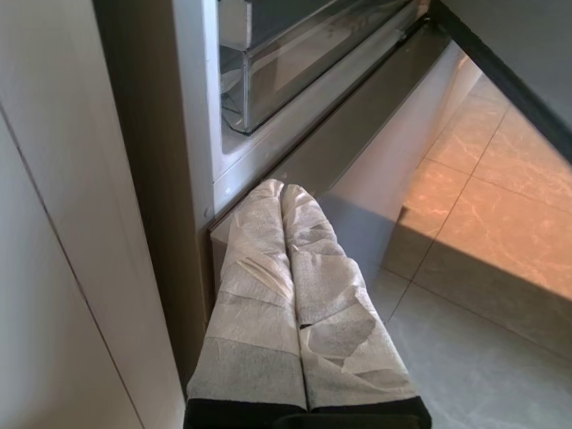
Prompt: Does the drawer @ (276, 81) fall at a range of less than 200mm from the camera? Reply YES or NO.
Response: NO

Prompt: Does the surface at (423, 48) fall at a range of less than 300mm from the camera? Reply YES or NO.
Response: NO

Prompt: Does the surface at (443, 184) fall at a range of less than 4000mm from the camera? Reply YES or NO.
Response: YES

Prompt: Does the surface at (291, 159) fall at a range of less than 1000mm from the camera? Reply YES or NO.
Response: YES

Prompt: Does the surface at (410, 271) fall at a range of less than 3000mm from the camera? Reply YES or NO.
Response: YES

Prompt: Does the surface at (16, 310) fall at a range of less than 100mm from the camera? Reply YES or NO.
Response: NO

